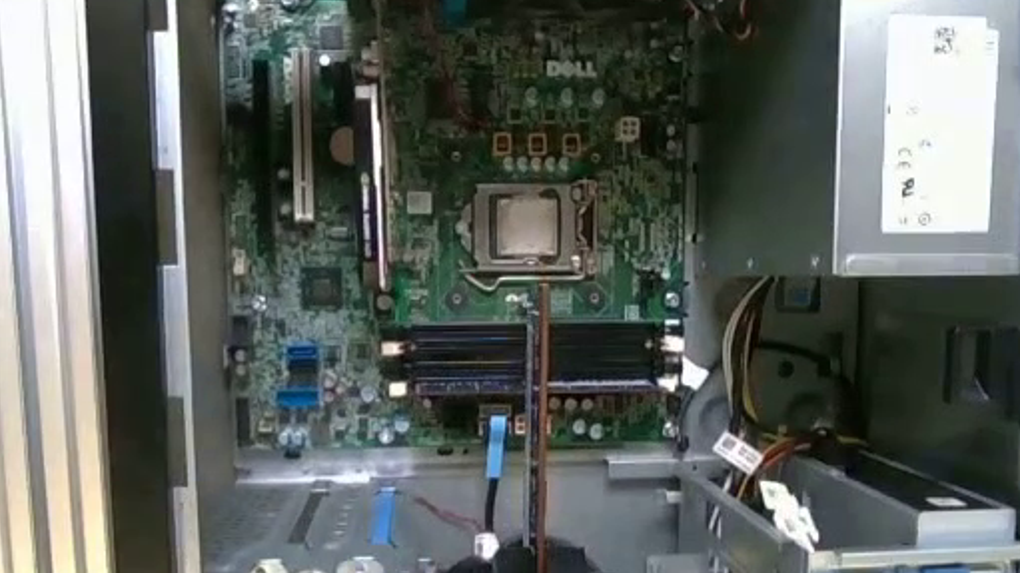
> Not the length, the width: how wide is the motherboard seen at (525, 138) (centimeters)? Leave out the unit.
24.3
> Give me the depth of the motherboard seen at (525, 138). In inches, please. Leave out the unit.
16.5
